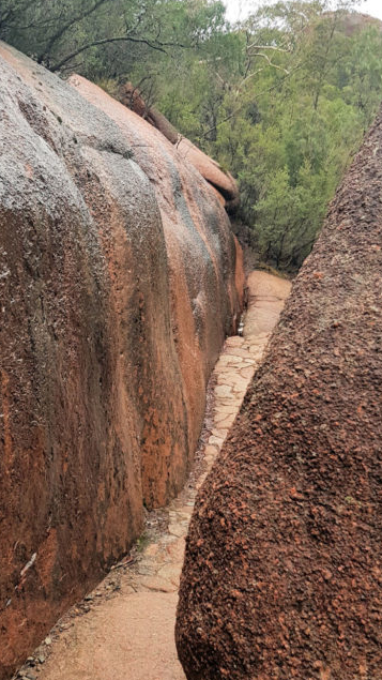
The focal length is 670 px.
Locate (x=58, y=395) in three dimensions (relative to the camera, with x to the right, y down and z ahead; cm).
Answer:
(-53, 22, 267)

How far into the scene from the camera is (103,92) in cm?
555

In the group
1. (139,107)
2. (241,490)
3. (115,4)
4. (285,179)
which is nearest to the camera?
(241,490)

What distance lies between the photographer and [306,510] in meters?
1.41

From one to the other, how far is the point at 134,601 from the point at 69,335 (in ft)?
4.15

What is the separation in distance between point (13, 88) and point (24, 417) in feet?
5.15

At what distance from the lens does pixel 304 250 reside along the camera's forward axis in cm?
1028

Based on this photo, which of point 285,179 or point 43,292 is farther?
point 285,179

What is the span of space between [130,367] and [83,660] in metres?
1.56

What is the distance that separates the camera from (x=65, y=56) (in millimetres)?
5500

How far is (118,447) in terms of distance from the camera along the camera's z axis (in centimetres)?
337

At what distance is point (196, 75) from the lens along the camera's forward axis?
7.96 m

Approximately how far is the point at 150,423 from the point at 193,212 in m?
2.82

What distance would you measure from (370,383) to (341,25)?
19016 millimetres

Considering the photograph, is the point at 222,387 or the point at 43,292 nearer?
the point at 43,292

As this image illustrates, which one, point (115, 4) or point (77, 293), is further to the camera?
point (115, 4)

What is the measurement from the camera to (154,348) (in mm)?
4033

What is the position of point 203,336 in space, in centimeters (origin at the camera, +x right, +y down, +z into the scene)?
(11, -2, 572)

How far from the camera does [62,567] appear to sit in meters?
2.76

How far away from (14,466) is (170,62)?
5121 millimetres

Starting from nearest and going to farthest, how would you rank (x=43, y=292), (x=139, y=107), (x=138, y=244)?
1. (x=43, y=292)
2. (x=138, y=244)
3. (x=139, y=107)

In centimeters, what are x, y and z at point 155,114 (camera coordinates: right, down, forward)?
(-40, -248, 757)

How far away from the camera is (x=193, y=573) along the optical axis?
152cm
